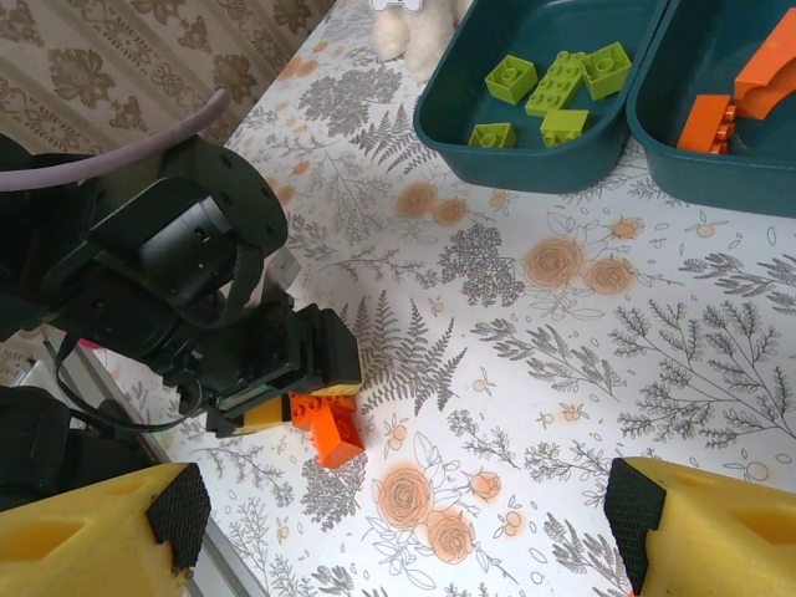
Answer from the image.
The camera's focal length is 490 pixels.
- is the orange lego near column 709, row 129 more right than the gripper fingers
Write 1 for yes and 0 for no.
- 1
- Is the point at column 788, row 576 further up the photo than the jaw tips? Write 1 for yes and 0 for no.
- 0
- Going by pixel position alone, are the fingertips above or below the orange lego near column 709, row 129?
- below
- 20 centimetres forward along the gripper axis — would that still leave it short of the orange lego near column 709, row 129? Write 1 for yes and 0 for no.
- 1
